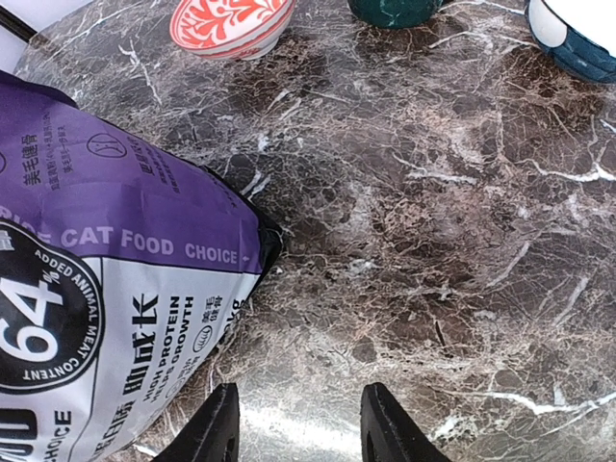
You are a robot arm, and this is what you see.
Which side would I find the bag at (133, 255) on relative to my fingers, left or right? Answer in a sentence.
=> I'm going with left.
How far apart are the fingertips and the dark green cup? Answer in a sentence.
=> It's 0.270 metres.
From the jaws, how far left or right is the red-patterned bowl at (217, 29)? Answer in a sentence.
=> I'd say 0.080 metres to the left.
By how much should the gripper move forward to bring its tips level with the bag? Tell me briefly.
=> 0.033 metres.
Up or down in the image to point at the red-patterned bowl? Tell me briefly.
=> Up, in the image.
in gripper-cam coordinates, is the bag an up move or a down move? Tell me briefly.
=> Up, in its own frame.
